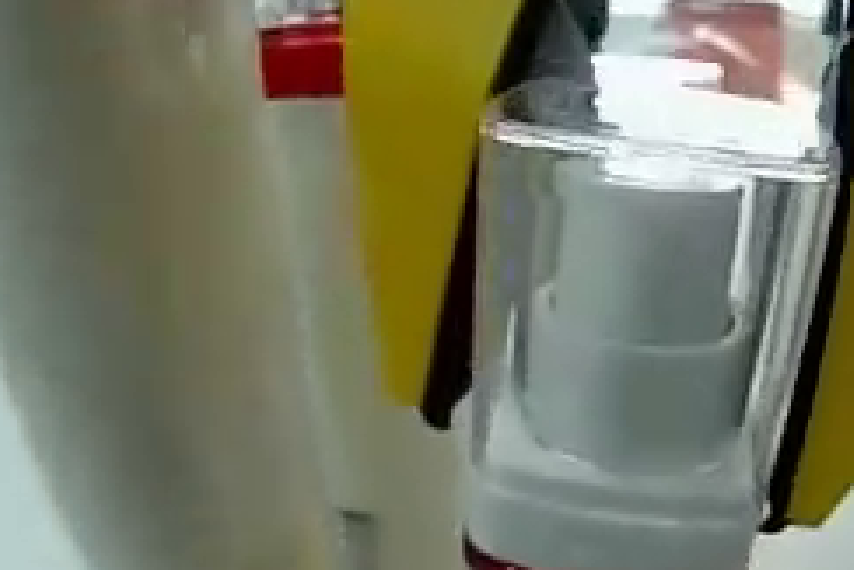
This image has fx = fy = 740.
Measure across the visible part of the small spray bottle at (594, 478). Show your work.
Real span ~ 2.5 cm
Opposite edges: (471, 470), (765, 490)
Apparent span = sqrt((765 - 471)**2 + (490 - 470)**2) = 295 px
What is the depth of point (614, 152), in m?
0.053
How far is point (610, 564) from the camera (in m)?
0.060
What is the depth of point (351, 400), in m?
0.122
